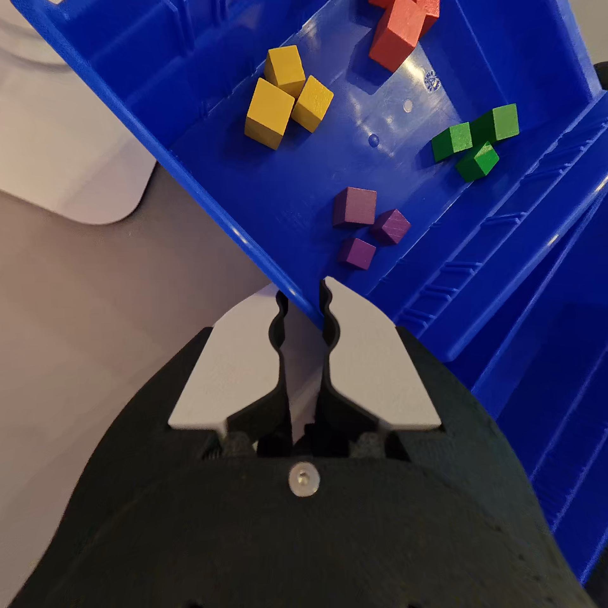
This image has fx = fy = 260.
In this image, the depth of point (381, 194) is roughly 0.22 metres.
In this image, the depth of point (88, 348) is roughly 0.18 metres.
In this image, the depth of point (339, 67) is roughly 0.19 metres.
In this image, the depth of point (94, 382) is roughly 0.18 metres.
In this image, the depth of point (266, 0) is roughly 0.14 metres.
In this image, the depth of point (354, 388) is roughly 0.07 metres.
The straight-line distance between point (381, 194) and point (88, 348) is 0.25 metres.
